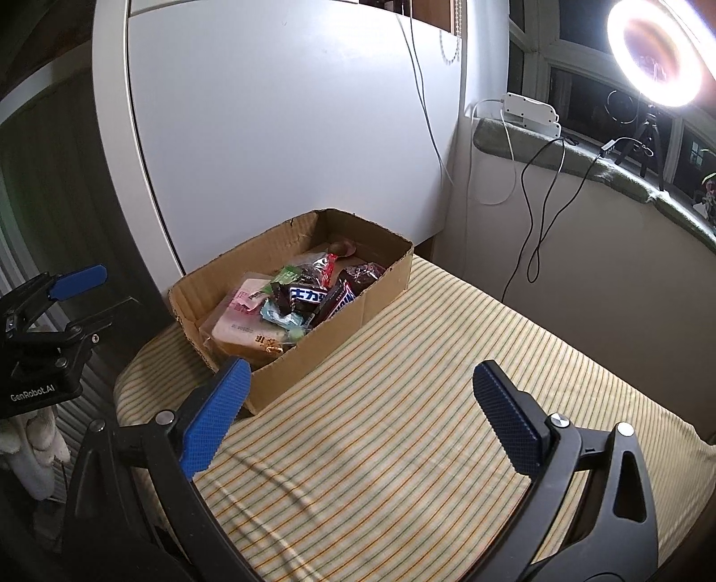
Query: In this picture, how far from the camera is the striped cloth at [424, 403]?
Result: 235 millimetres
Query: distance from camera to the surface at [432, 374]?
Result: 258 millimetres
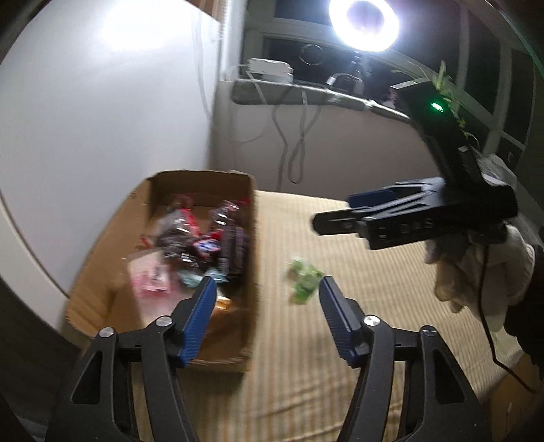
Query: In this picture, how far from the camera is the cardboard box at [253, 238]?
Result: 210 millimetres
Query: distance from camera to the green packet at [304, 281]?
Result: 236 millimetres
